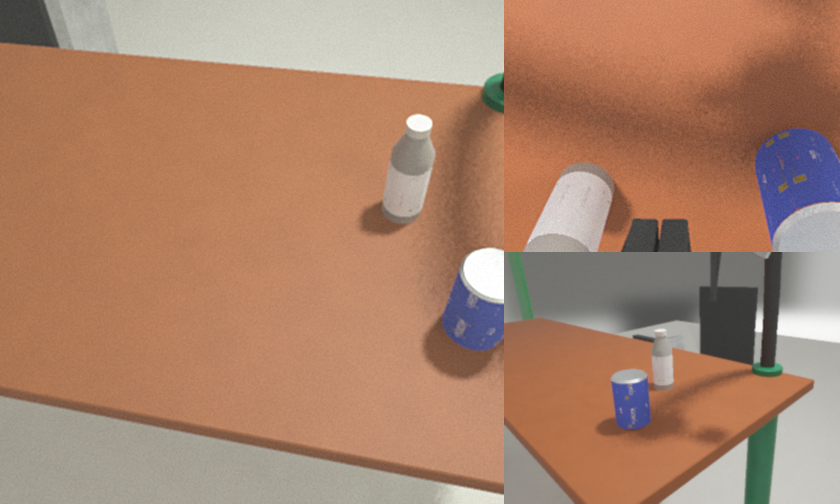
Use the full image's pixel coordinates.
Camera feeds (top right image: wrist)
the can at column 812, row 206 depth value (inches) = 11
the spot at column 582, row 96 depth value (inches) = 14
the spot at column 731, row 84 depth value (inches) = 14
